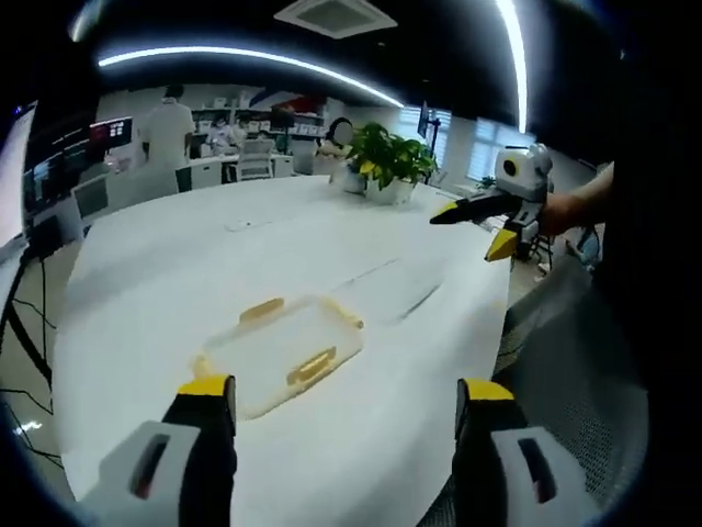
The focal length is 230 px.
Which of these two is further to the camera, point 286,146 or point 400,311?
point 286,146

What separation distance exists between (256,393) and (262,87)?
6.555 meters

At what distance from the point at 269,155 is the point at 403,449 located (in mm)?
3317

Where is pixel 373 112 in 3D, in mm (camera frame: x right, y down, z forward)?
(749, -4626, 5514)

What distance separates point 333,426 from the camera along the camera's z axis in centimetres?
17.8

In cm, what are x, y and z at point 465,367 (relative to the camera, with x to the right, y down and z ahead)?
(15.2, 12.2, 25.3)

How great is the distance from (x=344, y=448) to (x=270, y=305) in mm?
179

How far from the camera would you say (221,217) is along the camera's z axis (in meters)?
0.567

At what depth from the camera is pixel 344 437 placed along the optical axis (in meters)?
0.169

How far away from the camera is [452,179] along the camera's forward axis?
16.711 feet

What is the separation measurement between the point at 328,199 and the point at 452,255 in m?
0.511

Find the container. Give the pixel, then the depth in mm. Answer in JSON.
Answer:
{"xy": [283, 351], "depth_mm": 244}

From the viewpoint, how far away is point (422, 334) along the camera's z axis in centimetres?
29.9

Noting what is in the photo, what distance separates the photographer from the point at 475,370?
24.9cm

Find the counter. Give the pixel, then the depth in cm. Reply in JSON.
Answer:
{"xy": [165, 275], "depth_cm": 31.8}

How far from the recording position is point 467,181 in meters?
4.855

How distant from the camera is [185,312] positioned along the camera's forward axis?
0.260 meters

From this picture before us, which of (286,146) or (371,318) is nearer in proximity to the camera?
(371,318)

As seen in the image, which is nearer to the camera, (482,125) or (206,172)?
(206,172)
